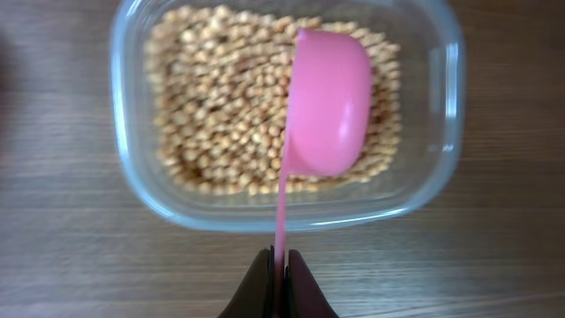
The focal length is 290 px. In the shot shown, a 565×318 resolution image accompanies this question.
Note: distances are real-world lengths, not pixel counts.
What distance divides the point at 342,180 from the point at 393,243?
9.6 cm

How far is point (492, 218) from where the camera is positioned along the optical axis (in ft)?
0.789

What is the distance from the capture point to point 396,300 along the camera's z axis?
0.231 meters

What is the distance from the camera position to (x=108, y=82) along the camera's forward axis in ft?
0.589

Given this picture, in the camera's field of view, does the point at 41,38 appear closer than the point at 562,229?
Yes

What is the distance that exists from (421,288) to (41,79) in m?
0.310

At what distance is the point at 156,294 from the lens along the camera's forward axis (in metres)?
0.196

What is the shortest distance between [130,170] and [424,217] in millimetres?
214

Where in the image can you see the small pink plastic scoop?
(328, 102)

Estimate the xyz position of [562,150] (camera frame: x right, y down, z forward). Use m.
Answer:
(0.247, -0.007, 0.247)

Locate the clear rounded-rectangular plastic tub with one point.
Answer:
(252, 215)

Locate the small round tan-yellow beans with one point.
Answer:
(221, 115)

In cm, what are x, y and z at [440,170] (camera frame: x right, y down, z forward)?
(8.1, 0.6, 14.4)

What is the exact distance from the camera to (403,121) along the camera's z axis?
170 mm

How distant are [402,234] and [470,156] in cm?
8.5

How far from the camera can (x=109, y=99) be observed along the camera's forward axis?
180mm

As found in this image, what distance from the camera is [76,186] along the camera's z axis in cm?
18.1

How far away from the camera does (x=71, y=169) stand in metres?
0.180

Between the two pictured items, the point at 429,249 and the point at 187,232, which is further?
the point at 429,249

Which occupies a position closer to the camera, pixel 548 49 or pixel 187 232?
pixel 187 232
